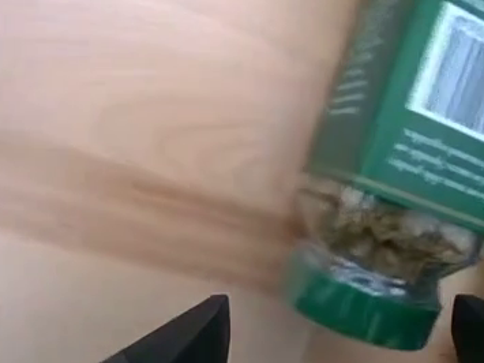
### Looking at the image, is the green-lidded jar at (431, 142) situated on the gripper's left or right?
Easy: right.

